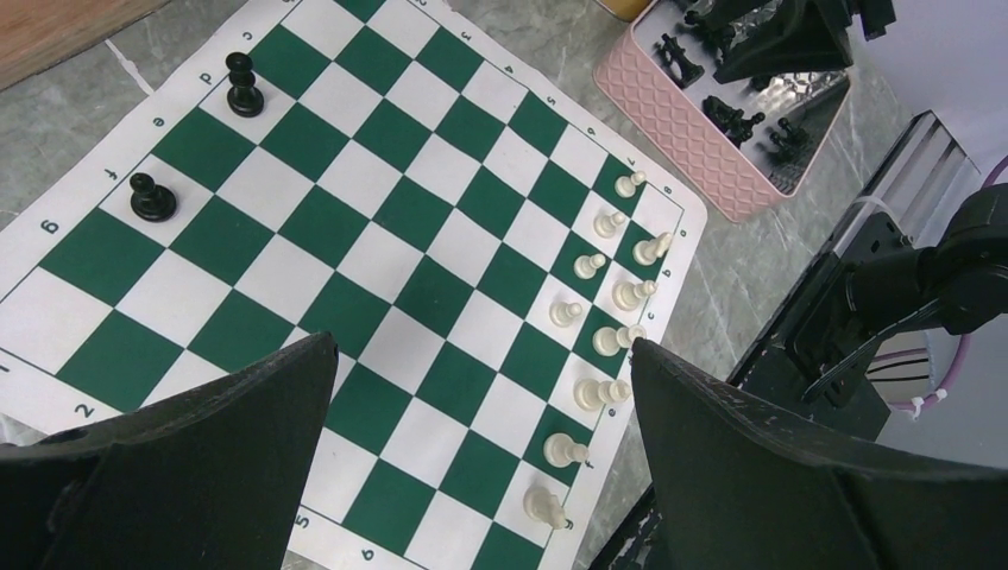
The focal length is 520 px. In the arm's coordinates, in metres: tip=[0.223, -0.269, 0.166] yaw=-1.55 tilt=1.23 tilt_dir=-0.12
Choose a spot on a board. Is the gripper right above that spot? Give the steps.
Board: pixel (390, 207)
Where the gripper would land: (390, 397)
Offset right in the image ≈ -0.009 m
Offset up in the image ≈ 0.110 m
Image right, in the arm's axes = (cos(yaw), sin(yaw)) = (cos(-1.55), sin(-1.55)) = (0.021, -1.000)
Image up, in the arm's axes = (-sin(yaw), cos(yaw)) = (1.000, 0.021)
Move = offset right × image right + offset up × image up = -0.009 × (0.021, -1.000) + 0.110 × (1.000, 0.021) = (0.110, 0.011) m
Goal = tip + move = (0.223, -0.269) + (0.110, 0.011) = (0.333, -0.258) m
Length of the move = √(0.110² + 0.011²) = 0.111 m
Lined up (within 0.02 m)? 0.111 ≥ 0.02, so no
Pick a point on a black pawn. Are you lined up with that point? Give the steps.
Black pawn: pixel (246, 101)
Where the gripper would land: (390, 397)
Offset right in the image ≈ -0.094 m
Offset up in the image ≈ 0.154 m
Image right, in the arm's axes = (cos(yaw), sin(yaw)) = (cos(-1.55), sin(-1.55)) = (0.021, -1.000)
Image up, in the arm's axes = (-sin(yaw), cos(yaw)) = (1.000, 0.021)
Move = offset right × image right + offset up × image up = -0.094 × (0.021, -1.000) + 0.154 × (1.000, 0.021) = (0.152, 0.097) m
Goal = tip + move = (0.223, -0.269) + (0.152, 0.097) = (0.375, -0.172) m
Length of the move = √(0.152² + 0.097²) = 0.180 m
Lined up (within 0.02 m)? 0.180 ≥ 0.02, so no
